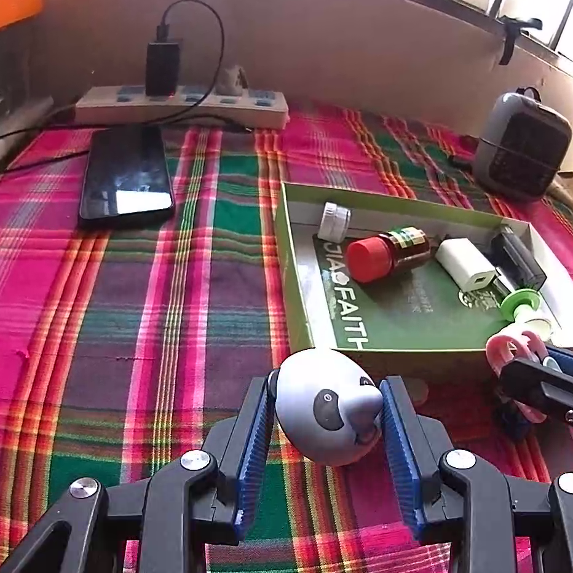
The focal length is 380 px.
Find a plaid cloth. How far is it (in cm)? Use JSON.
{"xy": [55, 353], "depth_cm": 16.7}
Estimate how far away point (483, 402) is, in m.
0.212
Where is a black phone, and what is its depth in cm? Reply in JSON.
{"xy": [127, 189], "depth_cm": 25.9}
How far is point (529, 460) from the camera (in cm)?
18.9
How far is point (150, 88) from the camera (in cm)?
35.9
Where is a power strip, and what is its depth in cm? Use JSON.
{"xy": [107, 103], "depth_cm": 33.8}
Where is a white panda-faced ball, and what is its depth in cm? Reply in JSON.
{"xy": [329, 406], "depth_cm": 10.6}
